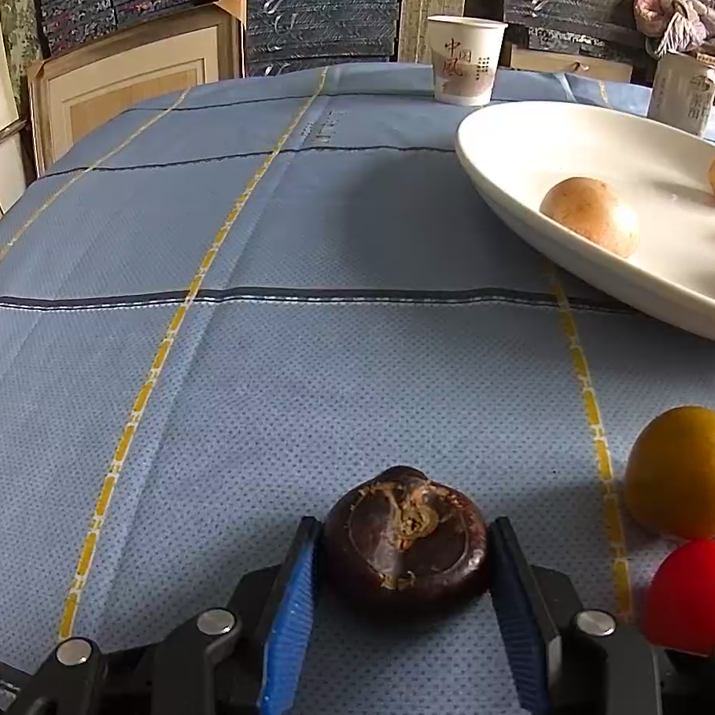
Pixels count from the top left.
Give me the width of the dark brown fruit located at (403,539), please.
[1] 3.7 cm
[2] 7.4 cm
1
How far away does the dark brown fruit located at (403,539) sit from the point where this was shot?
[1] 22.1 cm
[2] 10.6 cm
2
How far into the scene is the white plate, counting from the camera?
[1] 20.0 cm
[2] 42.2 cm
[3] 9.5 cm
1
